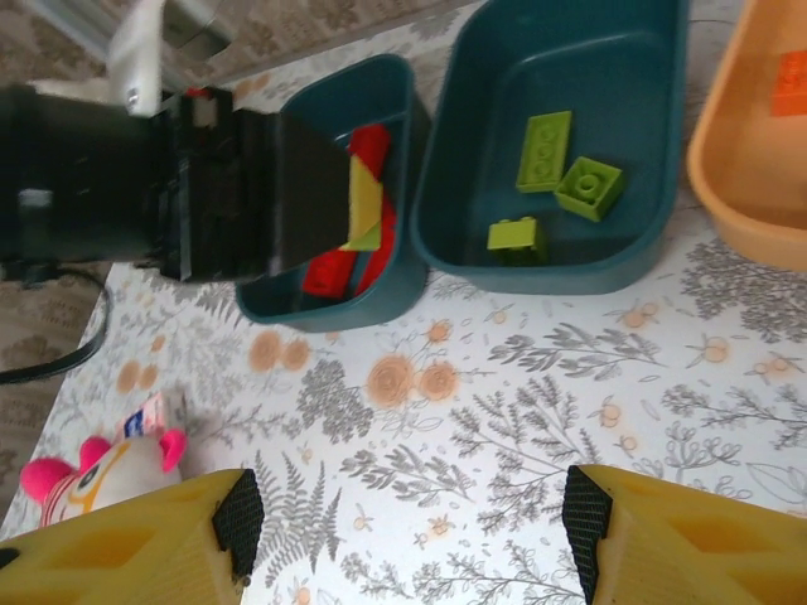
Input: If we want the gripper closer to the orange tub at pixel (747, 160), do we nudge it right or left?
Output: right
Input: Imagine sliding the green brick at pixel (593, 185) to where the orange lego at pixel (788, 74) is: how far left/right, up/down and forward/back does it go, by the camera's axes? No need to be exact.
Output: 0.10 meters to the right, 0.06 meters up and 0.04 meters back
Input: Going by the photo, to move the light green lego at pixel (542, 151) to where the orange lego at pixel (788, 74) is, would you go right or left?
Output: right
